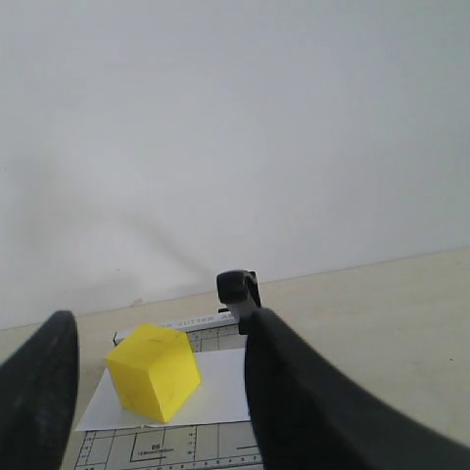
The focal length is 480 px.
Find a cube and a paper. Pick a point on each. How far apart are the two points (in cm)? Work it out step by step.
Cube: at (153, 369), depth ≈ 44.4 cm
Paper: at (218, 401), depth ≈ 46.6 cm
Gap in the image plane ≈ 7.3 cm
Depth gap = 46.6 − 44.4 = 2.2 cm
Straight-line distance = √(gap in the image plane² + depth gap²) = √(7.3² + 2.2²) = 7.6 cm
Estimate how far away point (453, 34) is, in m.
0.578
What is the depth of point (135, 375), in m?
0.455
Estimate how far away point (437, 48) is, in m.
0.587
